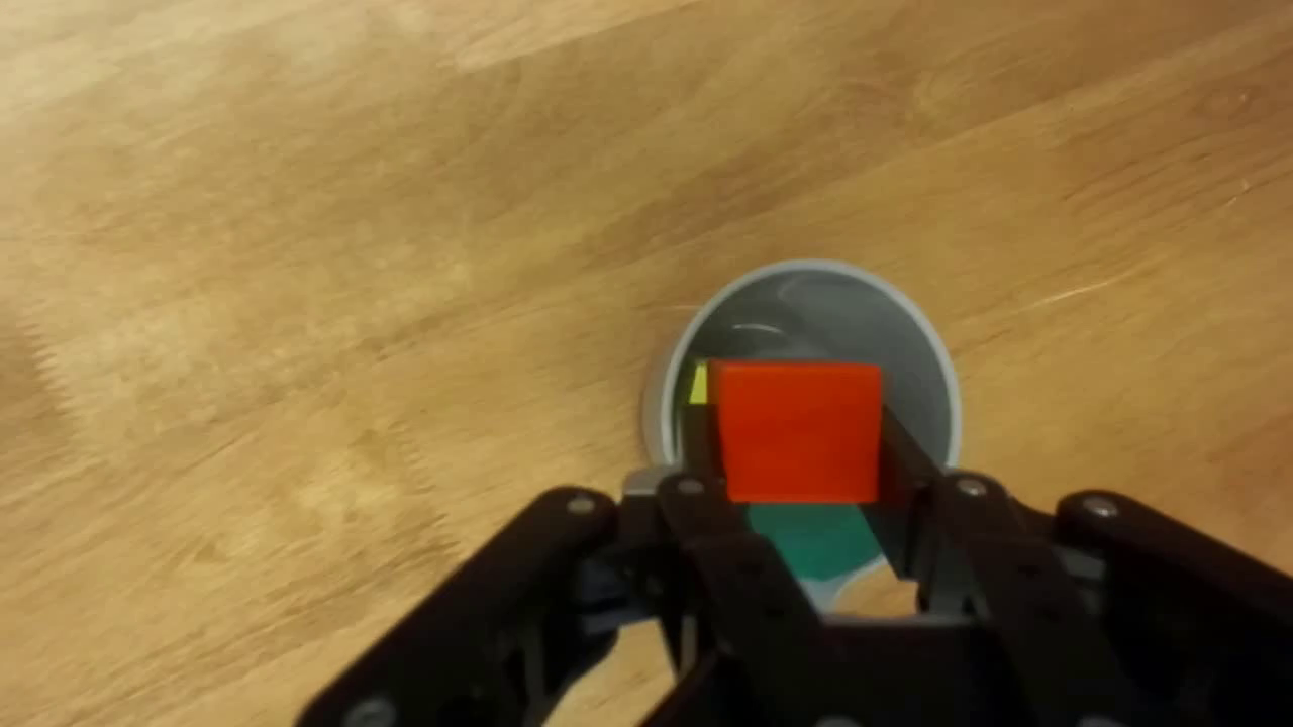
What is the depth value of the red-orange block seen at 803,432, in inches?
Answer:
I'd estimate 6 inches.
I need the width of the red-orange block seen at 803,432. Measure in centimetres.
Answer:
Best guess: 4 centimetres.
